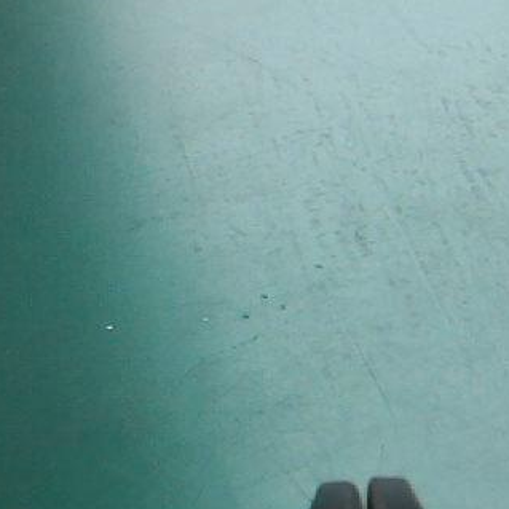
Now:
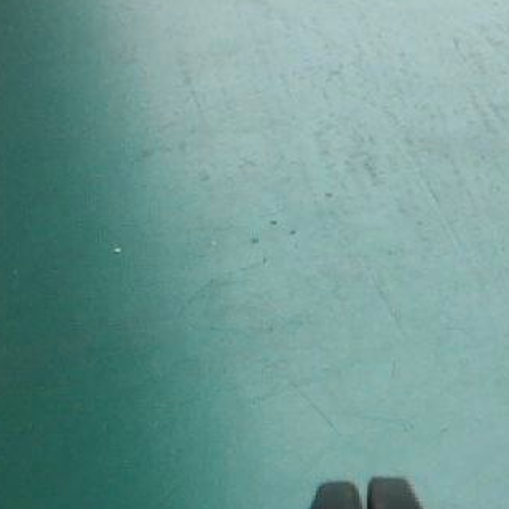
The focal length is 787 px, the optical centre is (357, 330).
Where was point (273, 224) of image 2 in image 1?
[264, 298]
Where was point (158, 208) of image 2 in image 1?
[150, 282]
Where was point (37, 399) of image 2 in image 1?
[28, 488]
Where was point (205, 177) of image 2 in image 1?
[196, 249]
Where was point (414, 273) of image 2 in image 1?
[402, 350]
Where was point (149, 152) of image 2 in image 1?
[140, 222]
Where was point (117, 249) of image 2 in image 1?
[108, 327]
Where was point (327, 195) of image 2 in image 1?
[318, 267]
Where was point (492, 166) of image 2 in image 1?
[480, 236]
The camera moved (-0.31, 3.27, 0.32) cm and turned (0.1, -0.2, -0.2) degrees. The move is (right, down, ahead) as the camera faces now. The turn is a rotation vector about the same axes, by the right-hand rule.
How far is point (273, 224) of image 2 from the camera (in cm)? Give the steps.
In image 1: (264, 298)
Lens distortion: small
With the camera's turn undone = (264, 298) rotated by (-0.1, 0.2, 0.2) degrees = (267, 299)
Parallax in y = 299 - 224 = 75 px
Pixels from centre = 299 - 330 = -31 px
Depth = (focal length * move down - pixels from centre * move ahead) / parallax = (787 * 3.27 - (-31) * 0.32) / 75 = (2573.49 - (-9.92)) / 75 = 2583.41 / 75 = 34.4 cm
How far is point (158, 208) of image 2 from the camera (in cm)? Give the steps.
In image 1: (150, 282)
Lens distortion: small
With the camera's turn undone = (150, 282) rotated by (-0.1, 0.2, 0.2) degrees = (153, 283)
Parallax in y = 283 - 208 = 75 px
Pixels from centre = 283 - 330 = -47 px
Depth = (focal length * move down - pixels from centre * move ahead) / parallax = (787 * 3.27 - (-47) * 0.32) / 75 = (2573.49 - (-15.04)) / 75 = 2588.53 / 75 = 34.5 cm
